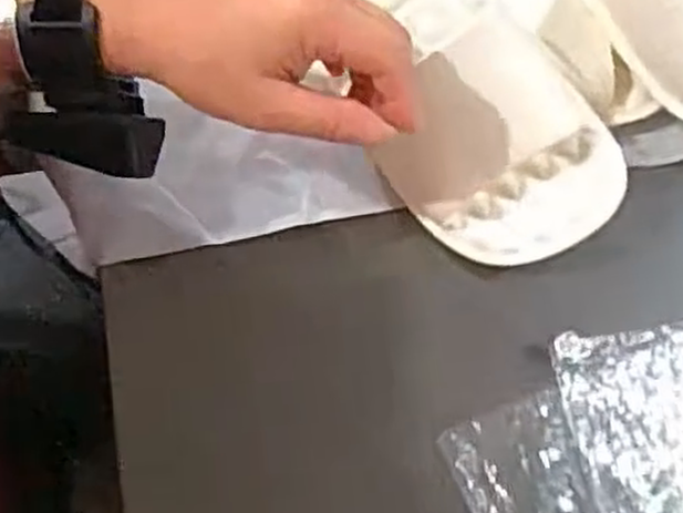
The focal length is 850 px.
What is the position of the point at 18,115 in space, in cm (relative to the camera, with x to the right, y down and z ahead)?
(-15.6, -6.8, 39.2)

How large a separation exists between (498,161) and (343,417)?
15.6cm

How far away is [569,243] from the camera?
1.454ft

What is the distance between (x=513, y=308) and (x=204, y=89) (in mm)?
199

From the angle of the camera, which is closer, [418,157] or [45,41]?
[45,41]

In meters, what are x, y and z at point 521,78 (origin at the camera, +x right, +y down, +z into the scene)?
(0.083, -0.083, 0.406)

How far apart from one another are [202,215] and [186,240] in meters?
0.02

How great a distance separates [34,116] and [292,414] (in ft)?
0.68

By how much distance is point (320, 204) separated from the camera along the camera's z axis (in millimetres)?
453

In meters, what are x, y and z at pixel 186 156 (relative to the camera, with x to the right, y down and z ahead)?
(-0.083, -0.054, 0.449)

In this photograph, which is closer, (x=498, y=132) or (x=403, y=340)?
(x=498, y=132)

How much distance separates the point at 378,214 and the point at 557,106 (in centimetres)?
10.4

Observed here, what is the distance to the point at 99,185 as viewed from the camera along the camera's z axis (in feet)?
1.45

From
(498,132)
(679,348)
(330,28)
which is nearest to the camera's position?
(330,28)

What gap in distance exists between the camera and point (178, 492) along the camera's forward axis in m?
0.48

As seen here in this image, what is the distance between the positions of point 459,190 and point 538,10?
0.12 metres

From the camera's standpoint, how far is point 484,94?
0.41m

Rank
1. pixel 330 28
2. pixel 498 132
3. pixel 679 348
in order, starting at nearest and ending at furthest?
pixel 330 28, pixel 498 132, pixel 679 348

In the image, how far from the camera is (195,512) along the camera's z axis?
18.99 inches

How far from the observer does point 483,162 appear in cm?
42.3

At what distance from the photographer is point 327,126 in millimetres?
362

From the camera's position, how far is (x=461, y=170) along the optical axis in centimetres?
42.6

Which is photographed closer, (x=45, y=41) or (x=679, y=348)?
(x=45, y=41)
